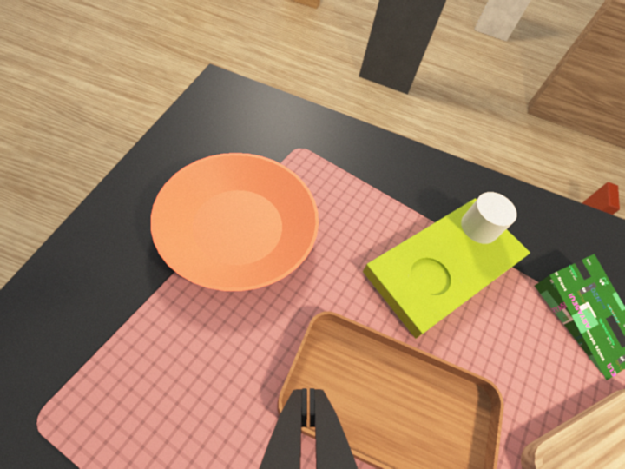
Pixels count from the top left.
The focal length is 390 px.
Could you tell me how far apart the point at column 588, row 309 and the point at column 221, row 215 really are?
Roughly 0.359 m.
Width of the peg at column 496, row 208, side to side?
Roughly 0.038 m.
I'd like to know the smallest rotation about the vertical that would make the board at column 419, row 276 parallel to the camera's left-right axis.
Roughly 35 degrees.
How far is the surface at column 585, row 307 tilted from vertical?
Roughly 76 degrees.
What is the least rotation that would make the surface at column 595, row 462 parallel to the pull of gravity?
Roughly 90 degrees.
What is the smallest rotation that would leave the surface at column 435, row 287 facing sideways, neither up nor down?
Roughly 90 degrees.
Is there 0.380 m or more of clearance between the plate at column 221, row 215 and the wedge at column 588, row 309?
No.
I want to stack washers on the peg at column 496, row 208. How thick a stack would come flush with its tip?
Roughly 0.034 m.
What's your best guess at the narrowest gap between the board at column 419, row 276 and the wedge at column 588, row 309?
Roughly 0.026 m.
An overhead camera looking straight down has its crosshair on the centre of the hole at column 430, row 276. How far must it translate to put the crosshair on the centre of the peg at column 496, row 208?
Roughly 0.085 m.
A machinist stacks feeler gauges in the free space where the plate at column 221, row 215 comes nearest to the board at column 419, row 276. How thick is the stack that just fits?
Roughly 0.052 m.
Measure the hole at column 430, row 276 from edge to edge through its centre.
Roughly 0.038 m.
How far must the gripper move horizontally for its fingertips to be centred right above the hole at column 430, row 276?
Roughly 0.187 m.
